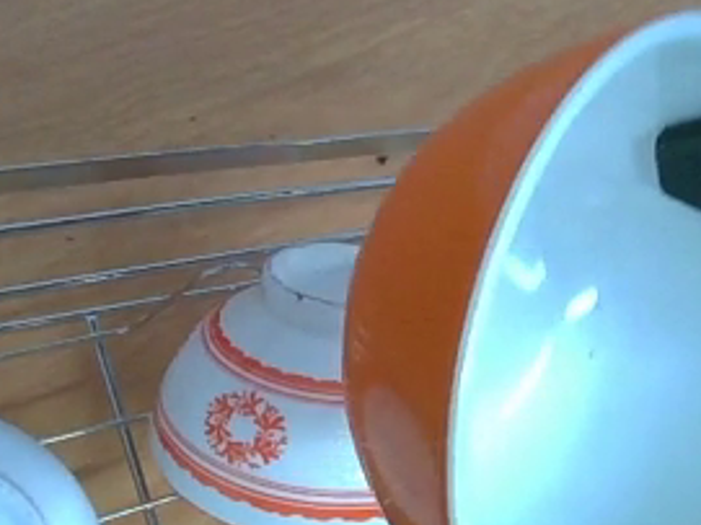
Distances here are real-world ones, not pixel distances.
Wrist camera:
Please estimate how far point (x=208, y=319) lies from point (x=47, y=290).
0.088 m
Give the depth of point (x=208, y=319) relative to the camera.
0.317 m
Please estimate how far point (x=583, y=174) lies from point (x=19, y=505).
0.164 m
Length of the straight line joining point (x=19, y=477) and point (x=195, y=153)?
0.193 m
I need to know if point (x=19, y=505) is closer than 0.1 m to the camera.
nope
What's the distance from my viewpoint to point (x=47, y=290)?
0.372 m
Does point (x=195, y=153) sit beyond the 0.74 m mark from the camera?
nope
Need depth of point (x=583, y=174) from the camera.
0.210 m
